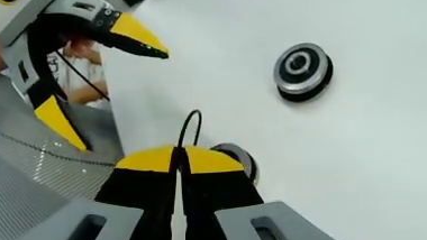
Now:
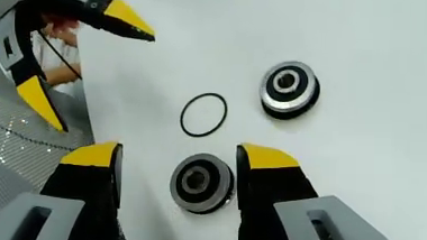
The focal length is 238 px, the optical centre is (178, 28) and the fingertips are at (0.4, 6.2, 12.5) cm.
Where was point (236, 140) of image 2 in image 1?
[255, 128]
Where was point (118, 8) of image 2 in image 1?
[126, 24]
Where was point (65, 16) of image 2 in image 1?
[80, 35]
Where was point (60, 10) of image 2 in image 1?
[74, 30]
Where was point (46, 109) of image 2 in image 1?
[67, 130]
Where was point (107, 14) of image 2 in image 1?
[113, 31]
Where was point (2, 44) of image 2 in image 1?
[17, 68]
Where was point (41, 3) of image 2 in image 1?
[52, 25]
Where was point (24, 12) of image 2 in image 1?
[35, 35]
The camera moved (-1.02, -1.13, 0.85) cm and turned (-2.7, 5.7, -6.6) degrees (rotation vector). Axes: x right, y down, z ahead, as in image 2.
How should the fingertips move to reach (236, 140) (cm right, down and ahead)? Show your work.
Match in image 1: (255, 128)
Lens distortion: noticeable, but triangulation still works here
With the camera's turn undone = (255, 128) rotated by (2.7, -5.7, 6.6) degrees = (218, 119)
Shift in y = 119 − 140 = -21 px
Pixels from centre = 119 − 28 = 91 px
Depth = (focal length × move down − pixels from centre × move ahead) ÷ shift = (238 × (-1.13) − 91 × 0.85) ÷ (-21) = (-268.94 − 77.35) ÷ (-21) = -346.29 ÷ (-21) = 16.5 cm
Right of the camera ≈ 4.4 cm
Down from the camera ≈ 8.7 cm
Offset = (right, down, depth) − fingertips = (4.4, 8.7, 16.5) − (0.4, 6.2, 12.5) = (4.0, 2.5, 4.0) cm
If I closed now, would that point be between the fingertips? no
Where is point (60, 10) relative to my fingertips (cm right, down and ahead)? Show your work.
Match in image 1: (74, 30)
Lens distortion: too large to triangulate
Depth ≈ 21.1 cm
Right of the camera ≈ -11.6 cm
Down from the camera ≈ -1.7 cm
Offset = (right, down, depth) − fingertips = (-11.6, -1.7, 21.1) − (0.4, 6.2, 12.5) = (-12.0, -7.9, 8.6) cm
If I closed now, would that point be between the fingertips? no
